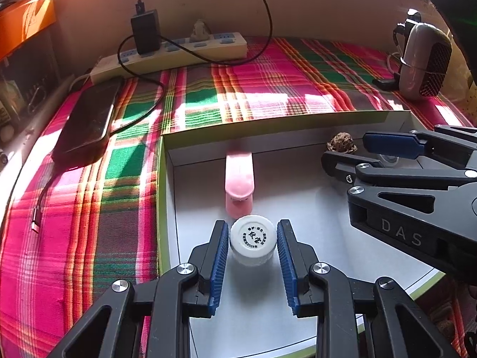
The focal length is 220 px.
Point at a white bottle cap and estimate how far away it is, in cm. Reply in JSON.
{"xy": [252, 233], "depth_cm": 11.7}
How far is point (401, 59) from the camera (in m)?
0.247
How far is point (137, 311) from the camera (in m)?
0.060
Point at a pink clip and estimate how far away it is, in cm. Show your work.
Pixel: (238, 186)
Endpoints: (225, 185), (254, 185)
Size in the image = 254 - 225 = 29 px
Actual size ≈ 1.7 cm
Distance from the camera = focal length × actual size / size in the image = 220 × 1.7 / 29 = 12.9 cm
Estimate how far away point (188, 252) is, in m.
0.125
